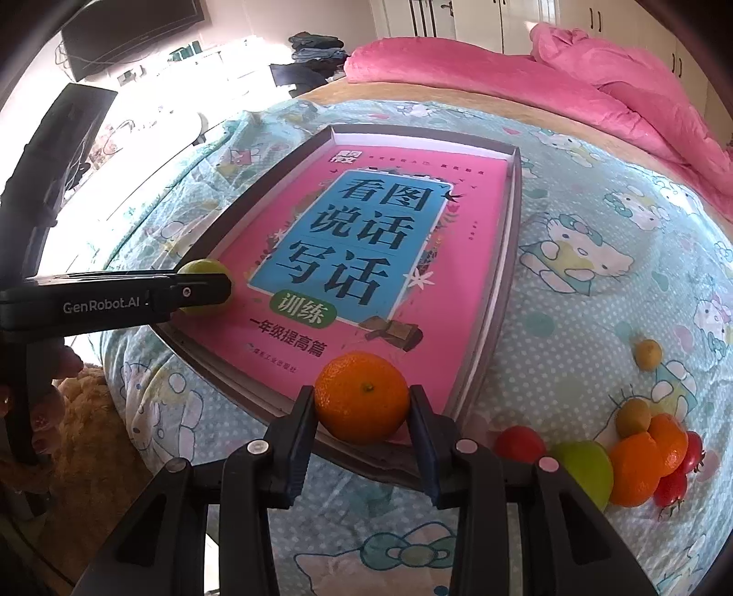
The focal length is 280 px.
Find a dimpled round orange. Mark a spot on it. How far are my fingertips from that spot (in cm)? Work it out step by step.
Where the fingertips would meet: at (365, 398), depth ≈ 12.9 cm
Dimpled round orange: at (362, 396), depth ≈ 10.1 cm
Forward = object depth − fingertip depth = 10.1 − 12.9 = -2.8 cm
Right of the fingertips ≈ -0.2 cm
Down from the fingertips ≈ -0.9 cm
Total distance = √(forward² + right² + down²) = √((-2.8)² + (-0.2)² + (-0.9)²) = 2.9 cm
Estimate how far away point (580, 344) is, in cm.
14.2
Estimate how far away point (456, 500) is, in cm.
6.5
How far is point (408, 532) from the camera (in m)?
0.108
